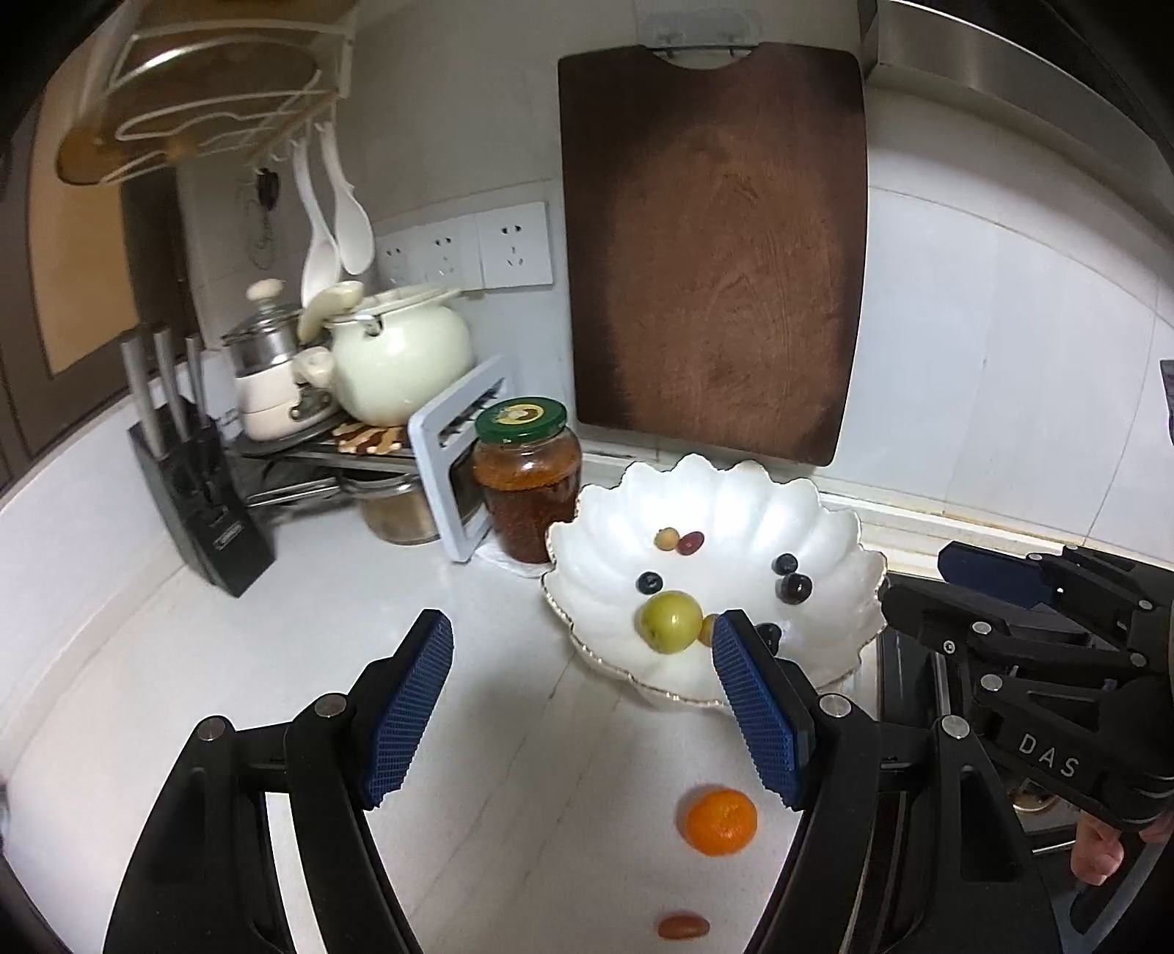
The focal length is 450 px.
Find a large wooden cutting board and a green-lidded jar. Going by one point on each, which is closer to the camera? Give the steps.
Large wooden cutting board: at (715, 190), depth: about 29.8 cm
Green-lidded jar: at (527, 459), depth: about 38.7 cm
Comparison: 29.8 < 38.7
Closer: large wooden cutting board
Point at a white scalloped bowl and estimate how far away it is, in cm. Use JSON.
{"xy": [752, 518], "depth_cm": 44.1}
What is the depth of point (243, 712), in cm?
29.6
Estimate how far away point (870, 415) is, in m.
0.374
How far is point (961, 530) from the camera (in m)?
0.368
